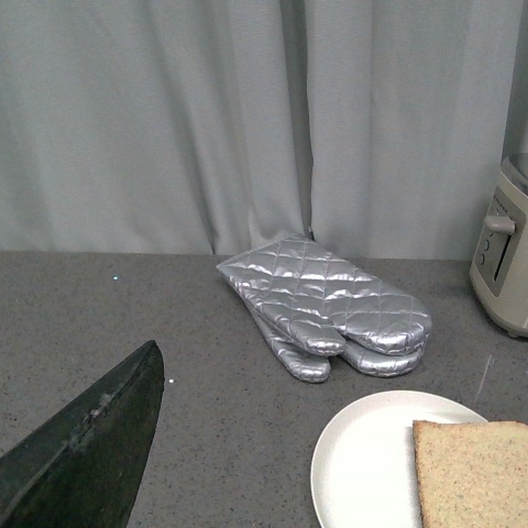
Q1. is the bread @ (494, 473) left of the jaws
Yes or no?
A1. no

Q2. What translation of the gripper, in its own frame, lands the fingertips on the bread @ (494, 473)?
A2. right 6.0 in / down 10.4 in / forward 6.0 in

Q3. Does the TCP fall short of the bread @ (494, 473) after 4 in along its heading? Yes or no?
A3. yes

